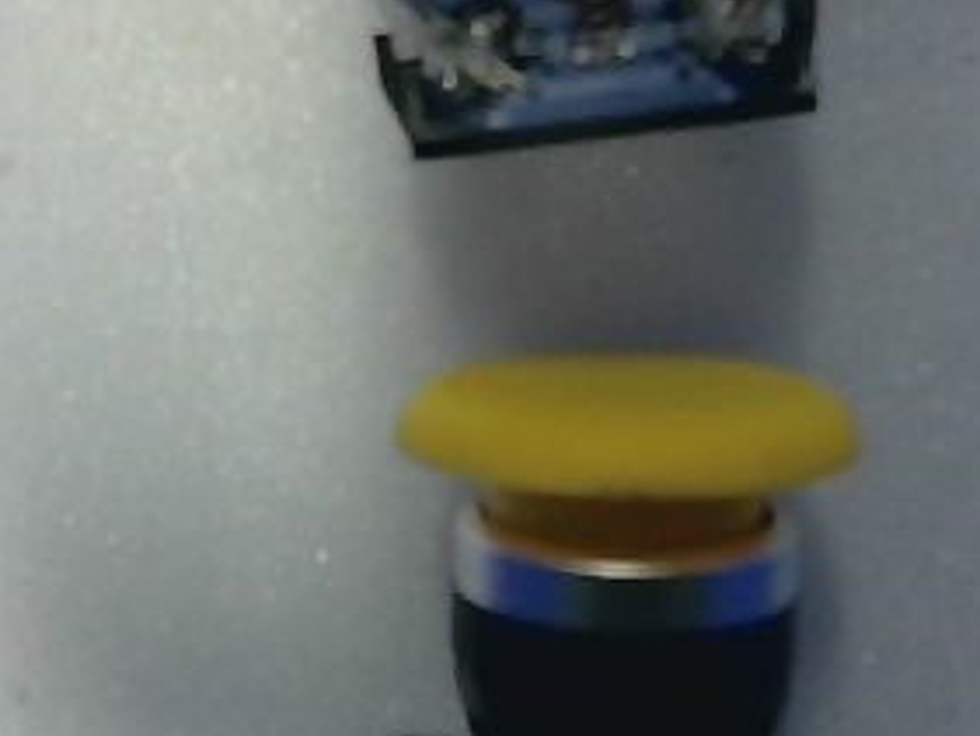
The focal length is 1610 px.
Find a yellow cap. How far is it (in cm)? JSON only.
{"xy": [594, 427], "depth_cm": 14.5}
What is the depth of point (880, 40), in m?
0.180
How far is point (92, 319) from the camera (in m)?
0.184
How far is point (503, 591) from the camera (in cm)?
14.4
